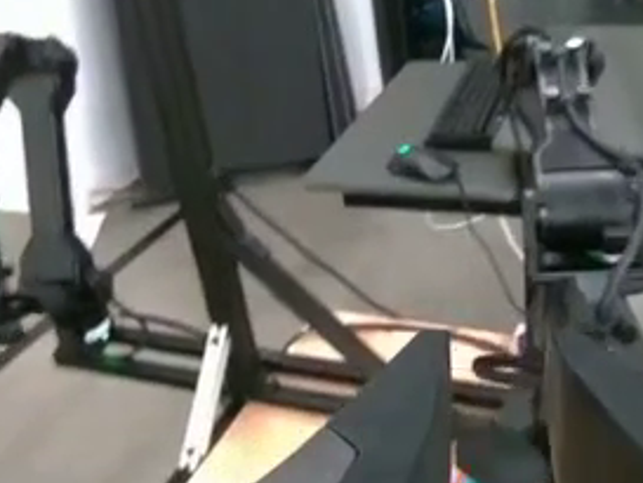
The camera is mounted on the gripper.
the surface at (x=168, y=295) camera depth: 289.2 centimetres
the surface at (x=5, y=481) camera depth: 215.7 centimetres
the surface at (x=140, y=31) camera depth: 71.6 centimetres
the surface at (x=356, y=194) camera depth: 124.0 centimetres
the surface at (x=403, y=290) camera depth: 256.8 centimetres
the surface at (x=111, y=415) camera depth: 231.8 centimetres
